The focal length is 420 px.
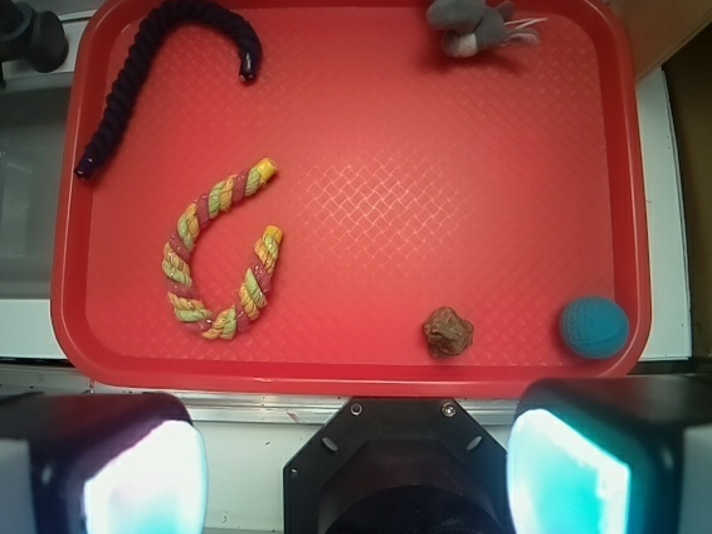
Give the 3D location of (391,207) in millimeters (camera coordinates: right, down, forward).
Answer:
(26, -42, 297)

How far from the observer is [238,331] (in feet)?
0.94

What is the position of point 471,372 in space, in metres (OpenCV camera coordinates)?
(0.078, 0.071, 0.281)

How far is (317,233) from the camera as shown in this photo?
0.29 metres

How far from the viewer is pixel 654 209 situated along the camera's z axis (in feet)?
0.98

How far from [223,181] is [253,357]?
0.412 ft

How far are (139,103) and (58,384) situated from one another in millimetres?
220

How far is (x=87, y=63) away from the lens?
293mm

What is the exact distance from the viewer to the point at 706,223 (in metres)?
0.29

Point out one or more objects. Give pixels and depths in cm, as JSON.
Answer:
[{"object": "blue ball", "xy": [593, 326], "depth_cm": 26.3}]

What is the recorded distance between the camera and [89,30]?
0.973 ft

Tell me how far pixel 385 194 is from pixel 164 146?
0.17m

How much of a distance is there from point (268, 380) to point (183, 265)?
0.330 feet

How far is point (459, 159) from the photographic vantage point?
300mm

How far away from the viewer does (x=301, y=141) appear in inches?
11.88
